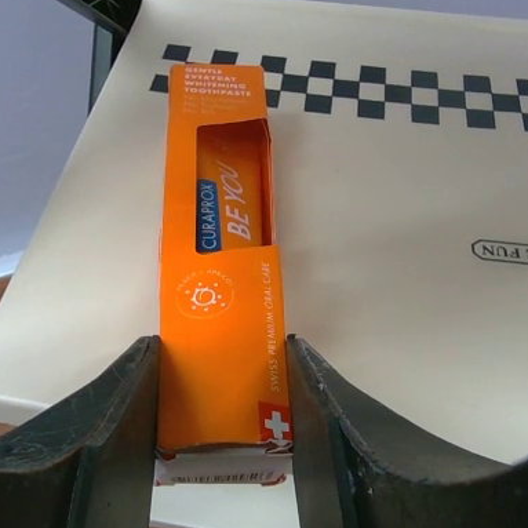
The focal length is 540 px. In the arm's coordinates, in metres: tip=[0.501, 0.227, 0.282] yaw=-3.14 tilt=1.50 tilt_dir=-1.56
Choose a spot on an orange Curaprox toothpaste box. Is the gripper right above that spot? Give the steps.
Orange Curaprox toothpaste box: pixel (225, 411)
Where the gripper would land: (223, 350)
Offset right in the picture ≈ 0.001 m
Offset up in the picture ≈ -0.021 m
Picture right, in the arm's axes = (cos(yaw), sin(yaw)) = (cos(-3.14), sin(-3.14)) = (-1.000, -0.002)
Picture up, in the arm's axes = (-sin(yaw), cos(yaw)) = (0.002, -1.000)
Move = offset right × picture right + offset up × picture up = 0.001 × (-1.000, -0.002) + (-0.021) × (0.002, -1.000) = (-0.001, 0.021) m
New position = tip + move = (0.501, 0.227) + (-0.001, 0.021) = (0.500, 0.248) m
Length of the move = √((-0.001)² + 0.021²) = 0.021 m
Lined up (within 0.02 m)? 0.021 ≥ 0.02, so no
